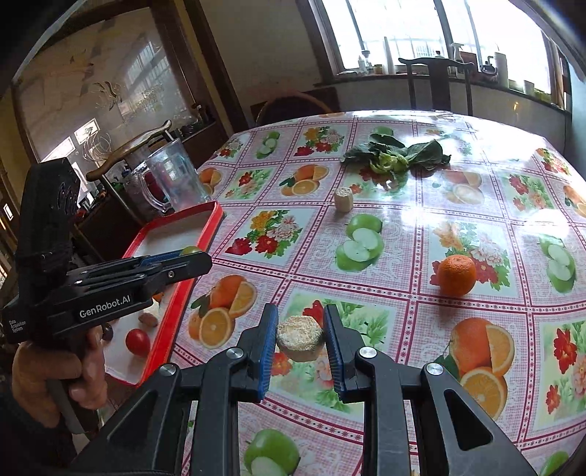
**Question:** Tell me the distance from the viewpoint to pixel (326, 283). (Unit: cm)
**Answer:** 21.3

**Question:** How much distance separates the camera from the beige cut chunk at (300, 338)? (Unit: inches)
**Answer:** 4.2

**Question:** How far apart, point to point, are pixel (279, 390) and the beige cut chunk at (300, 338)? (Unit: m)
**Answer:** 0.081

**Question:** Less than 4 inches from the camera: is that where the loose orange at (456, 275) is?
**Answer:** No

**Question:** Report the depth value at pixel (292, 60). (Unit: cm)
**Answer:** 122.2

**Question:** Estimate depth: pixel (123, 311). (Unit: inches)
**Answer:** 3.5

